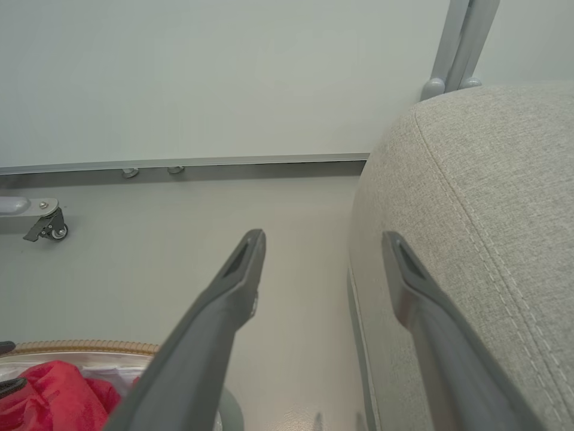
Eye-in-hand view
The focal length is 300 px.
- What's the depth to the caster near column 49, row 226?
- roughly 23.0 in
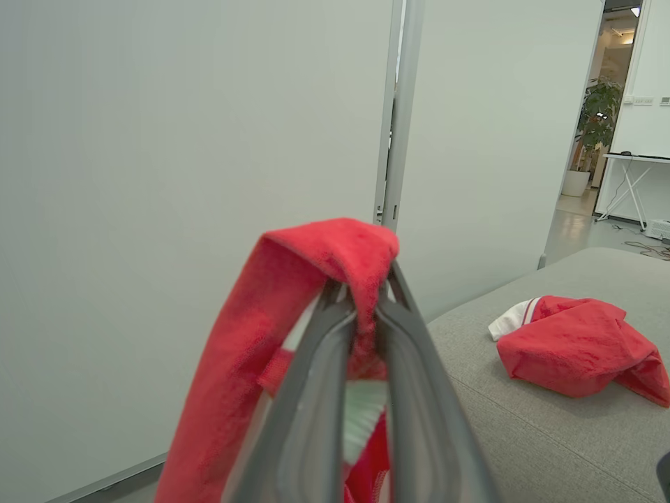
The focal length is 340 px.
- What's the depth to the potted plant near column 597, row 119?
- roughly 142.5 in
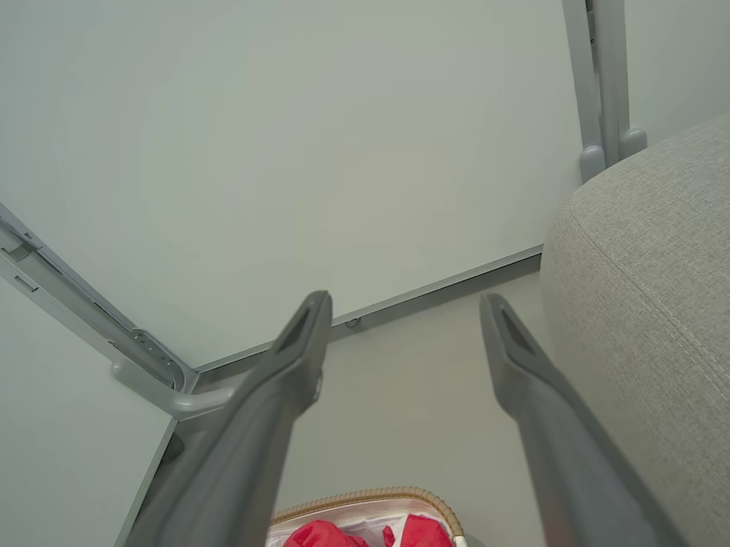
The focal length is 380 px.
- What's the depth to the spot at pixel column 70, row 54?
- roughly 20.2 in
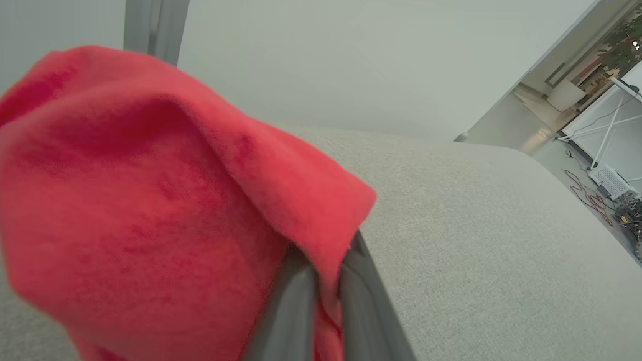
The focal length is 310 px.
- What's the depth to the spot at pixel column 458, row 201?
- roughly 15.2 in
